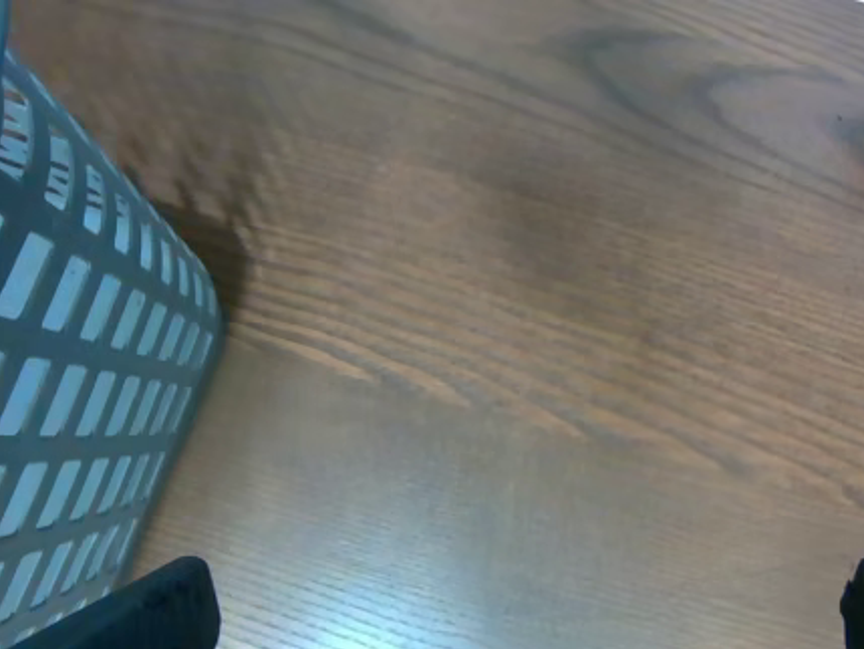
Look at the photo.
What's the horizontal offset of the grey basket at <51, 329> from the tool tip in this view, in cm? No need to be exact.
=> left by 15 centimetres
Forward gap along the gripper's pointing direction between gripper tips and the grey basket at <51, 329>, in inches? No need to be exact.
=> 5 inches
